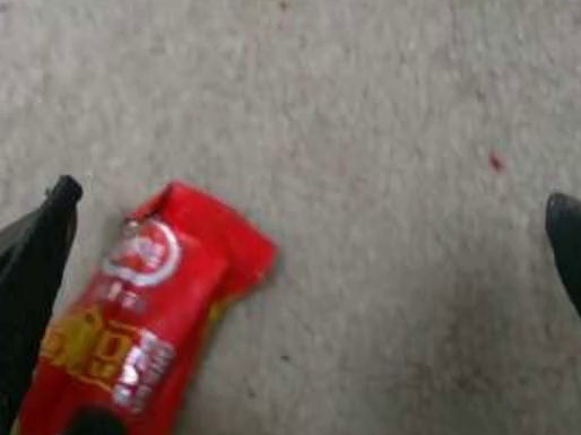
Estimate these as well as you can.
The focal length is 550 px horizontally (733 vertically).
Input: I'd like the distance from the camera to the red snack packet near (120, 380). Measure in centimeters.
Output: approximately 10.8 cm
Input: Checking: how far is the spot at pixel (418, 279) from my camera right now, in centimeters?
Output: approximately 12.6 cm
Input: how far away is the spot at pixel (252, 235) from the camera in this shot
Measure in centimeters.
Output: approximately 12.4 cm
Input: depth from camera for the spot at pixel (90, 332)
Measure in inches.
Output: approximately 4.3 in
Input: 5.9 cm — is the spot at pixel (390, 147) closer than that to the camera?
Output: no
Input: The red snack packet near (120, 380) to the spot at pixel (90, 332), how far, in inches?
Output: approximately 0.4 in
